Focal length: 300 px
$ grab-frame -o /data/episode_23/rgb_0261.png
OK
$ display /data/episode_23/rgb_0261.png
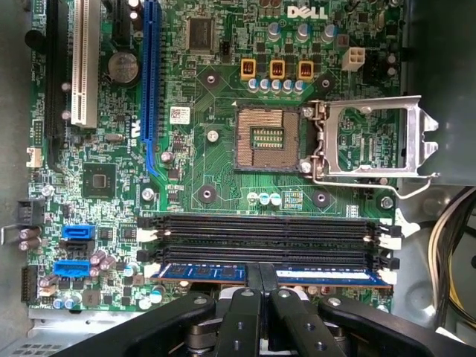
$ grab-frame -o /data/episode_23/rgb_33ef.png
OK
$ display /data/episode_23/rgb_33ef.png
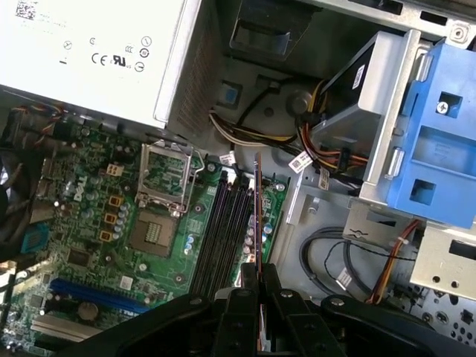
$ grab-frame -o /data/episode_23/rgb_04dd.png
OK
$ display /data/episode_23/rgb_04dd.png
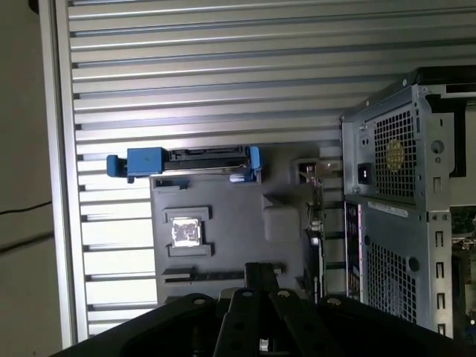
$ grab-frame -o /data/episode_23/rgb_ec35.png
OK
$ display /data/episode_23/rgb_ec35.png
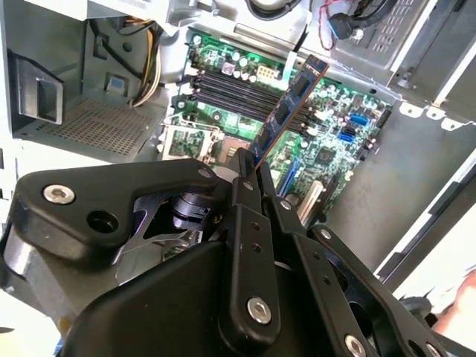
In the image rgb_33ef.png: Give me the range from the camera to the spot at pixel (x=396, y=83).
Looks like 5.6 inches.

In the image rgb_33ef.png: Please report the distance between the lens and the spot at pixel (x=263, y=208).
Its depth is about 11.7 inches.

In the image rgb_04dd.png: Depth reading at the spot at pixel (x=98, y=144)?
The depth is 14.9 inches.

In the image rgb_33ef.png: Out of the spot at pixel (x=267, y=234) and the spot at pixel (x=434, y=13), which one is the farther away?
The spot at pixel (x=267, y=234) sits farther back.

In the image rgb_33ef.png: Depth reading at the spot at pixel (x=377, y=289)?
The depth is 10.0 inches.

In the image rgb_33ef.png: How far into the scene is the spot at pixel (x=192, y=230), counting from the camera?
It's roughly 11.7 inches from the lens.

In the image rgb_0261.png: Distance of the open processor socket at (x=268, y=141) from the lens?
Around 7.6 inches.

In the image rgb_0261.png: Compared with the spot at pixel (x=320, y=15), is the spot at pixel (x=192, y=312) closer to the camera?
Yes

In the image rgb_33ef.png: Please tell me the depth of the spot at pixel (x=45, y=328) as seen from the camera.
Close to 11.5 inches.

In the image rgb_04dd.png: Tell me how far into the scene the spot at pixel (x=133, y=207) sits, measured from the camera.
Around 14.9 inches.

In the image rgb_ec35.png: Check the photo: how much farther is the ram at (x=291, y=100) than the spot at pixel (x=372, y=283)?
It's 1.9 inches farther away.

